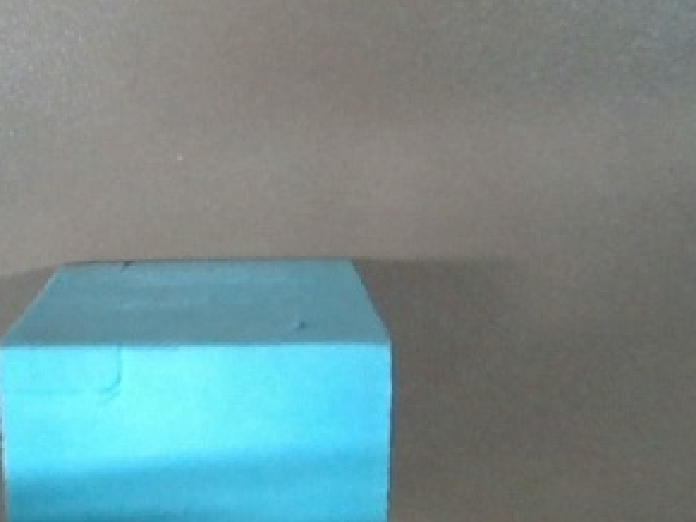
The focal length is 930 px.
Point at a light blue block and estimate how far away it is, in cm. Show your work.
Position in the image: (199, 432)
Endpoints: (2, 476), (387, 470)
Size in the image = √((387 − 2)² + (476 − 470)²) = 385 px
Physical size ≈ 6.0 cm
Depth = focal length × physical size ÷ size in the image = 930 × 6.0 ÷ 385 = 14.5 cm
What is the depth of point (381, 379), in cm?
14.3
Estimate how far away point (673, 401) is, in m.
0.20
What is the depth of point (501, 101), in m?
0.19
